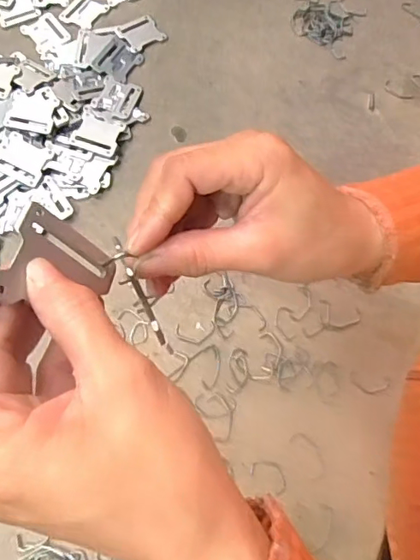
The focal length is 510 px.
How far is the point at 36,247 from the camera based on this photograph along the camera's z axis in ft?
0.650

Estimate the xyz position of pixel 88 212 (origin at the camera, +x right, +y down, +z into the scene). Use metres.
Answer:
(-0.123, -0.069, 0.506)

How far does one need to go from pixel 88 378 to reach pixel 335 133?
0.471 meters

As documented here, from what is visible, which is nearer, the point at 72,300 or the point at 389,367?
the point at 72,300

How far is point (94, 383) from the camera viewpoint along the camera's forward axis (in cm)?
17.1

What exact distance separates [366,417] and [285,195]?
307 millimetres

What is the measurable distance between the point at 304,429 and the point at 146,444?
1.052 ft

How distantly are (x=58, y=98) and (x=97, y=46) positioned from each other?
9.1 centimetres

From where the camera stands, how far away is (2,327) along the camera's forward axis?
18.7 cm

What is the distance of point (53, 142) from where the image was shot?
51.3 centimetres

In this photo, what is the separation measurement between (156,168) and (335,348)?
31.3cm

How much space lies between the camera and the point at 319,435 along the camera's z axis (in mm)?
462

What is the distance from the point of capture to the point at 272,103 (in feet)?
1.836

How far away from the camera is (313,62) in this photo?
0.582m

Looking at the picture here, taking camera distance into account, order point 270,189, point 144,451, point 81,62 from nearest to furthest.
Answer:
1. point 144,451
2. point 270,189
3. point 81,62

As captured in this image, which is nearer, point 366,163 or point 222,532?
point 222,532

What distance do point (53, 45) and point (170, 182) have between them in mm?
446

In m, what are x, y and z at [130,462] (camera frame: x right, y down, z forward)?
(-0.024, 0.054, 0.165)

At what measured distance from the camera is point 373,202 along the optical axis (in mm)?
253

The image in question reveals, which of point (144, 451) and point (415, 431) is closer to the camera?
point (144, 451)

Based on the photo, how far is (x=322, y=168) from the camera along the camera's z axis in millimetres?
546

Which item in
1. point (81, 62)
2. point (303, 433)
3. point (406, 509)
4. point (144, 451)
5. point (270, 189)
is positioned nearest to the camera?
point (144, 451)

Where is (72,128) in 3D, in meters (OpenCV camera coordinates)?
(-0.148, -0.162, 0.523)
